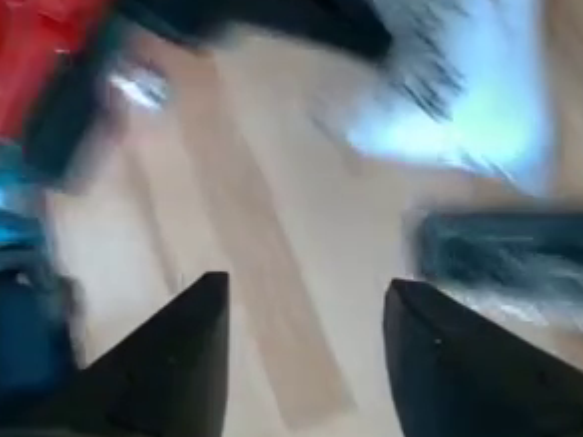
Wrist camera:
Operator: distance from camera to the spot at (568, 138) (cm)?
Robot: Roughly 19.6 cm.
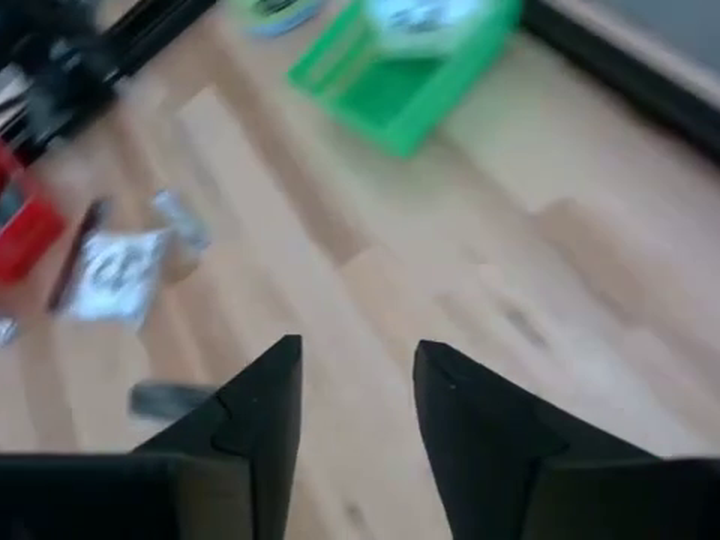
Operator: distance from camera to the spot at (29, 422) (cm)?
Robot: Roughly 41.3 cm.
